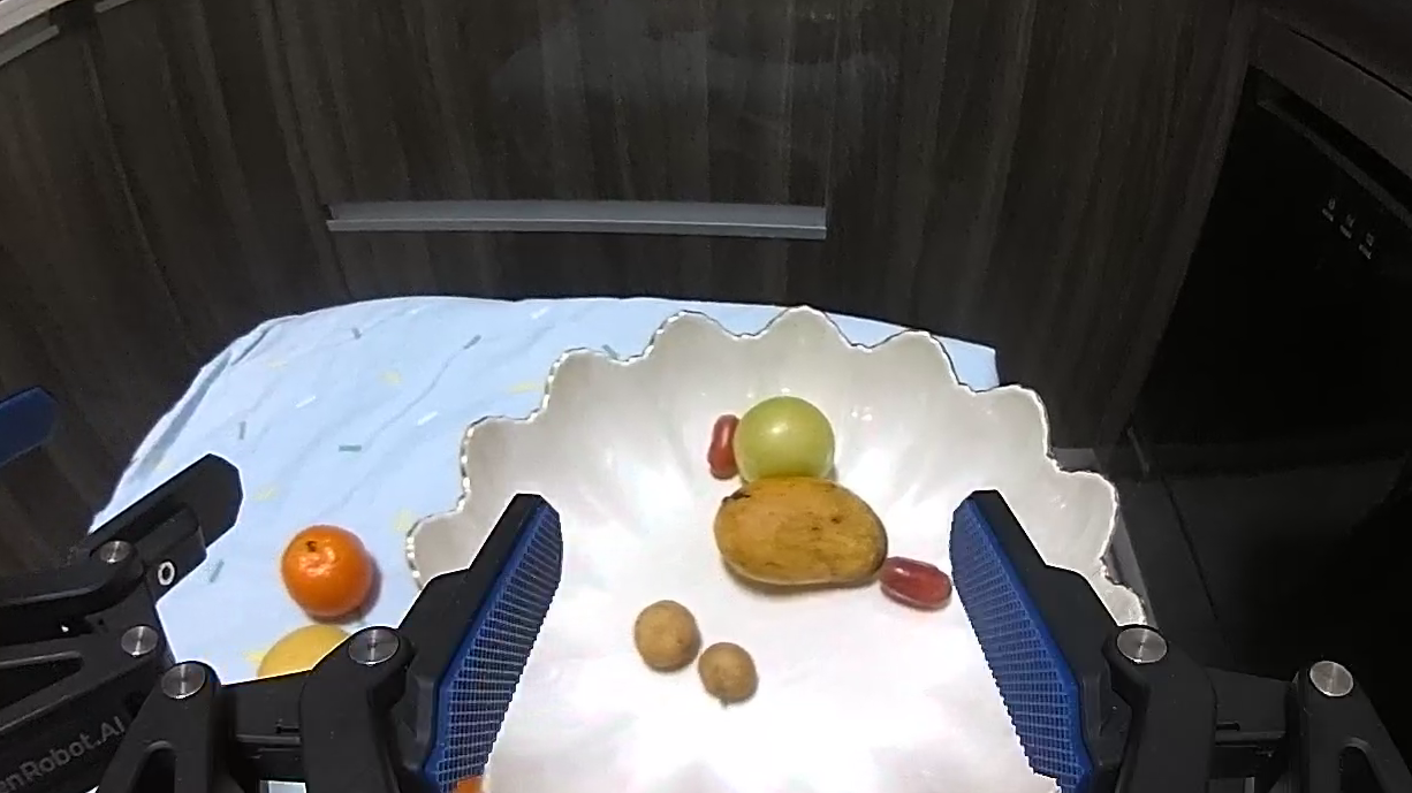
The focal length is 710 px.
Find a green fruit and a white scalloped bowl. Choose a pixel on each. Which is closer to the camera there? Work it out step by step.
Green fruit: pixel (784, 436), depth ≈ 32.8 cm
White scalloped bowl: pixel (628, 742), depth ≈ 24.3 cm
Depths: 24.3 < 32.8
Closer to the camera: white scalloped bowl
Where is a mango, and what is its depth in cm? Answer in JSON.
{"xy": [799, 531], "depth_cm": 29.3}
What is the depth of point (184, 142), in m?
0.678
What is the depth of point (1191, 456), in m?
0.662
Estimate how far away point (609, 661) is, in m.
0.275
